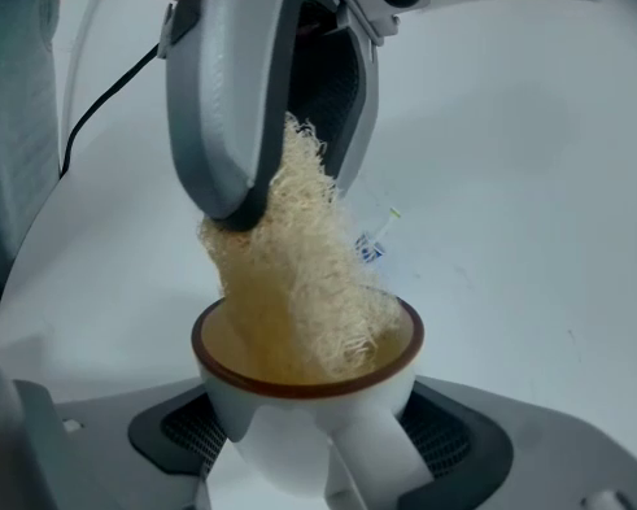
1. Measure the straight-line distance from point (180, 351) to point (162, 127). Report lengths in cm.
around 49.8cm
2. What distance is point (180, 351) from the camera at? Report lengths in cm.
around 23.3cm
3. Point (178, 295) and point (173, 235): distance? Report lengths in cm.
around 11.2cm
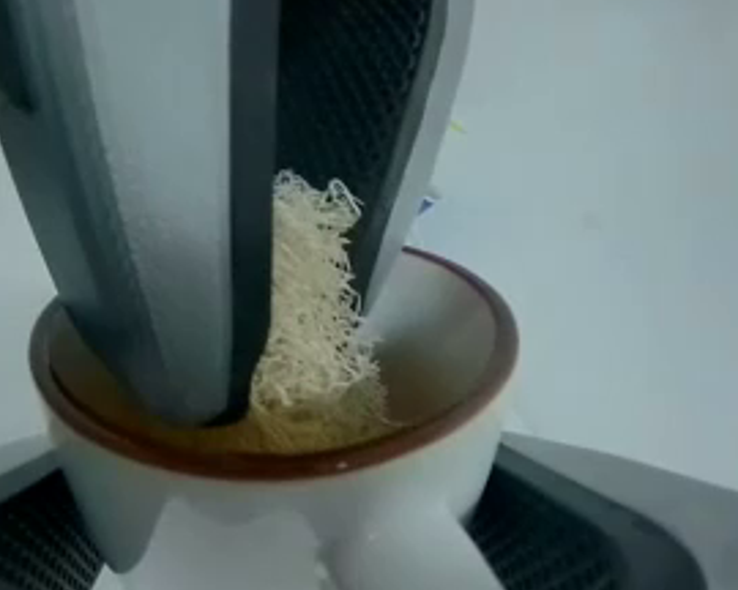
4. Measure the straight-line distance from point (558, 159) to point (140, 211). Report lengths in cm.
around 47.2cm
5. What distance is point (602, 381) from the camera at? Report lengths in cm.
around 43.3cm
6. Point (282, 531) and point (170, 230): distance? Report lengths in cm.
around 3.7cm
